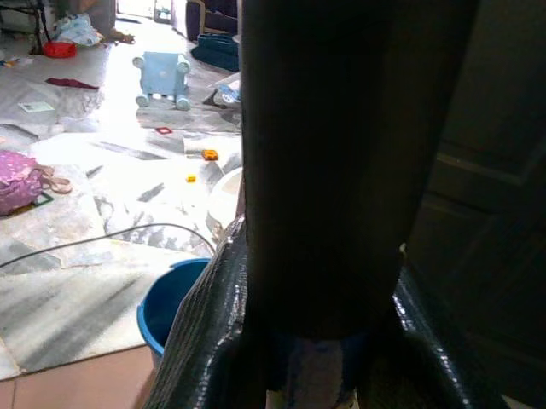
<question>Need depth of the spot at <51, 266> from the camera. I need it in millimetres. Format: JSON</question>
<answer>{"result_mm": 1037}</answer>
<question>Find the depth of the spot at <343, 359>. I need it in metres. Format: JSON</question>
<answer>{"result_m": 0.062}</answer>
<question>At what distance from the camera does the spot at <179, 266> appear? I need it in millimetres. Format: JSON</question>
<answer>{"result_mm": 795}</answer>
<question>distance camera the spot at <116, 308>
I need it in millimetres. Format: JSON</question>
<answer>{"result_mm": 967}</answer>
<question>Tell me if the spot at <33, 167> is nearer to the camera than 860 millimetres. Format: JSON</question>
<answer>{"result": false}</answer>
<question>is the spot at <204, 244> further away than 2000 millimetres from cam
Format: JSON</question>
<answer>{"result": false}</answer>
